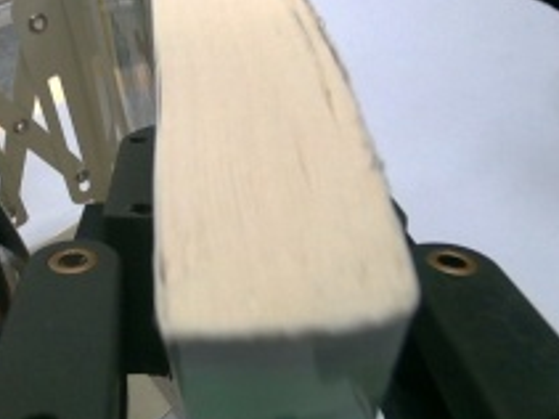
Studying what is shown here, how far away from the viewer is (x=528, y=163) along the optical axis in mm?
429

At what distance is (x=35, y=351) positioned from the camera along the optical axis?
5.5cm

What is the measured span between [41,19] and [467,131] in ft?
1.033

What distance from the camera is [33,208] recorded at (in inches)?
14.46

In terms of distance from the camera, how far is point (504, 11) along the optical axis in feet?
1.810

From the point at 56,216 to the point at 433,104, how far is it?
0.964ft

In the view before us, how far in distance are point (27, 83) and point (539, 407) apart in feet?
0.904

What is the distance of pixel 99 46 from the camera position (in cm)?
25.5

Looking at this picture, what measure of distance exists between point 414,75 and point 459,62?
0.143 ft

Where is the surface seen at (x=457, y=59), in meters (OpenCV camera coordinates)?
(0.146, -0.126, 0.501)

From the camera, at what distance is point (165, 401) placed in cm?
29.7

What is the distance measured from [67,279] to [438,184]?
1.208 feet

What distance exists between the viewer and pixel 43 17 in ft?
0.833

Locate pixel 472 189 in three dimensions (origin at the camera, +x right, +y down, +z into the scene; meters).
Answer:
(0.128, -0.014, 0.409)

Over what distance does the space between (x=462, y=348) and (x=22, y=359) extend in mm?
44

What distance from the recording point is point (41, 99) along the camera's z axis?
28.1cm

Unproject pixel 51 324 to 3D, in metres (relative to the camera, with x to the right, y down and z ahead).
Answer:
(-0.024, 0.012, 0.059)

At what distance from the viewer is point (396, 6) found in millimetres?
547
